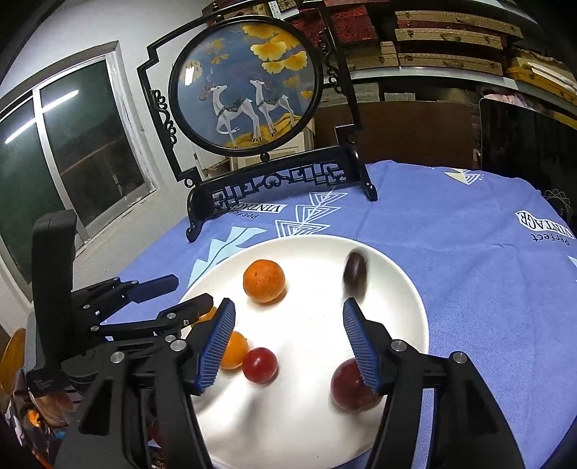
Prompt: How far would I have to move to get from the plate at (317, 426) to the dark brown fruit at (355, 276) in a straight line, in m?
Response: around 0.145 m

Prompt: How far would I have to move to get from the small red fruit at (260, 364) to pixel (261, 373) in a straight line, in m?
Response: around 0.008 m

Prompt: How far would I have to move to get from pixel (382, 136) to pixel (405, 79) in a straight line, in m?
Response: around 0.341 m

